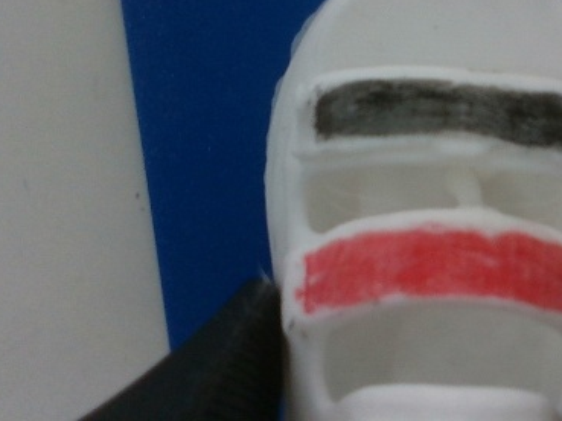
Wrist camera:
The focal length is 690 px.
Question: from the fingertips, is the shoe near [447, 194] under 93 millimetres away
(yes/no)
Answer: yes

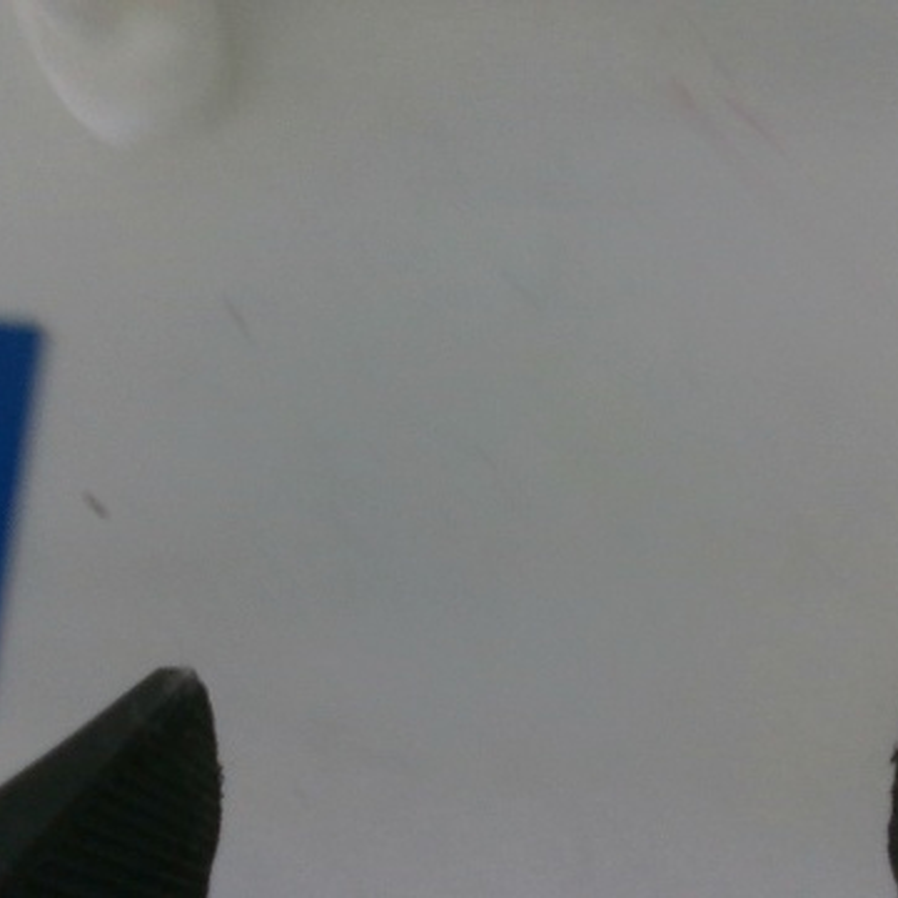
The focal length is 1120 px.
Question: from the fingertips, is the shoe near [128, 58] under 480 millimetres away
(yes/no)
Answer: yes

